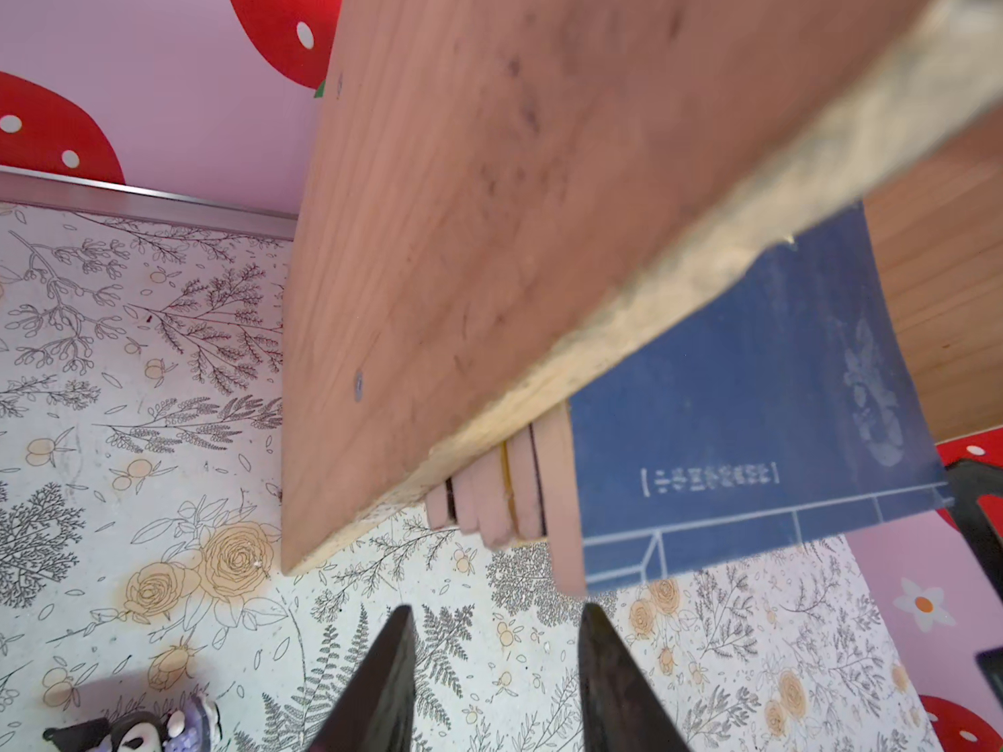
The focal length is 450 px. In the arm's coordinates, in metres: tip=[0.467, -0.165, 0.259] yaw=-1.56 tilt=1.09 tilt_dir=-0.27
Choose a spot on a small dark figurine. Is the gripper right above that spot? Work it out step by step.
Small dark figurine: pixel (185, 722)
Where the gripper would land: (496, 631)
Offset right in the picture: about -0.058 m
Offset up in the picture: about -0.025 m
Picture right, in the arm's axes = (cos(yaw), sin(yaw)) = (cos(-1.56), sin(-1.56)) = (0.011, -1.000)
Picture up, in the arm's axes = (-sin(yaw), cos(yaw)) = (1.000, 0.011)
Move = offset right * picture right + offset up * picture up = -0.058 * (0.011, -1.000) + (-0.025) * (1.000, 0.011) = (-0.026, 0.058) m
Target = tip + move = (0.467, -0.165) + (-0.026, 0.058) = (0.441, -0.107) m
Length of the move = sqrt((-0.026)^2 + 0.058^2) = 0.064 m
Lined up (within 0.02 m)? 0.064 >= 0.02, so no
